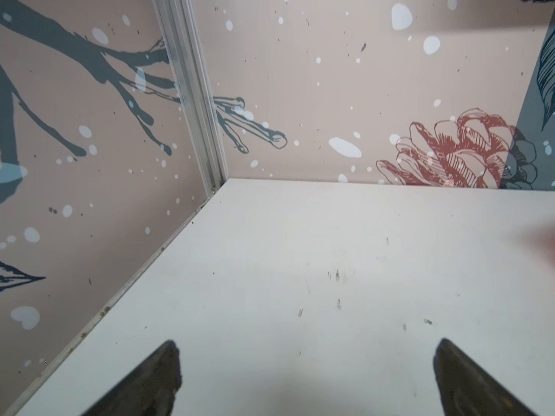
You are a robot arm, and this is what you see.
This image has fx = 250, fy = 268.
Compute the depth of point (340,282) in camera coordinates.
A: 449 mm
B: 725 mm
C: 279 mm
D: 1169 mm
C
Can you measure point (237,30) to point (546,379)?
A: 550 mm
B: 287 mm
C: 1052 mm
D: 2015 mm
A
I'm checking: point (131,81) further than 200 mm from the camera?
A: Yes
B: No
A
How far from the camera would you say point (237,30) is?
A: 721 mm
B: 433 mm
C: 260 mm
B
Estimate how far from the lens point (307,140) is.
A: 1082 mm
B: 489 mm
C: 328 mm
D: 727 mm
B
How long would a straight line from point (340,282) to point (131,81) be?
A: 212 mm
B: 692 mm
C: 383 mm
D: 1249 mm
C
